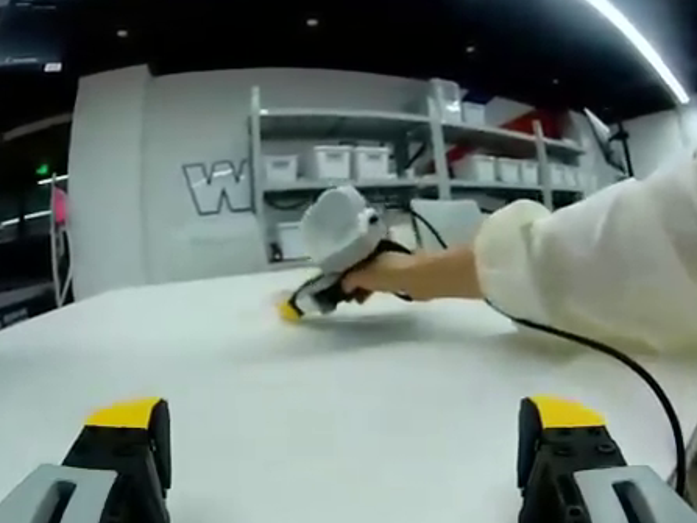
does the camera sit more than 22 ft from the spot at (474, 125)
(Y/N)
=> N
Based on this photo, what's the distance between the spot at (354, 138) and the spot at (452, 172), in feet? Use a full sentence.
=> Between the spot at (354, 138) and the spot at (452, 172), the distance is 3.6 ft.
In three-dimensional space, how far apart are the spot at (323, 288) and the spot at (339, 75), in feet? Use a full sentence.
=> Taking depth into account, the spot at (323, 288) and the spot at (339, 75) are 11.0 ft apart.
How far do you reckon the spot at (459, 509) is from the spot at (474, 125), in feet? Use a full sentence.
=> From the spot at (459, 509) to the spot at (474, 125) it is 11.2 ft.
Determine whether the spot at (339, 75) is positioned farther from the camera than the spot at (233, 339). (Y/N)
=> Y
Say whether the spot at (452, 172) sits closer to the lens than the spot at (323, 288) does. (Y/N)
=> N
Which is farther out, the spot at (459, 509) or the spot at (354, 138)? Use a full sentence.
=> Of the spot at (459, 509) and the spot at (354, 138), the one farther from the camera is the spot at (354, 138).
